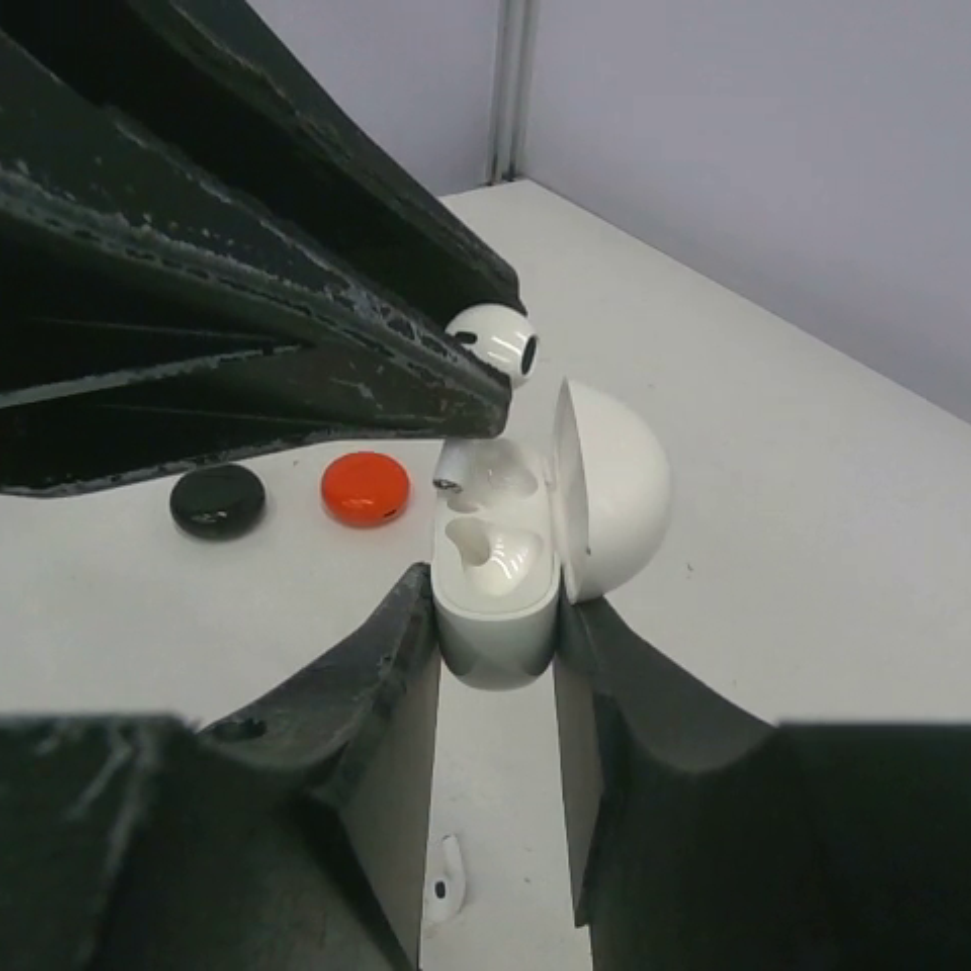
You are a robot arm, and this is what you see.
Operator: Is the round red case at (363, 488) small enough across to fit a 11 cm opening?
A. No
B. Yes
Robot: B
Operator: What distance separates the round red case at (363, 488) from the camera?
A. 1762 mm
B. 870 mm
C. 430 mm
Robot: C
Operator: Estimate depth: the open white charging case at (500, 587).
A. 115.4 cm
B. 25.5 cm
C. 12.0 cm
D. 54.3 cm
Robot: C
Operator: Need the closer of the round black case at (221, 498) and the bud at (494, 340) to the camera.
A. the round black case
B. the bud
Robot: B
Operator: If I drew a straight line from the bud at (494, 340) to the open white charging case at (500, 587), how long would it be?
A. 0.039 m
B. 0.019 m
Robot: A
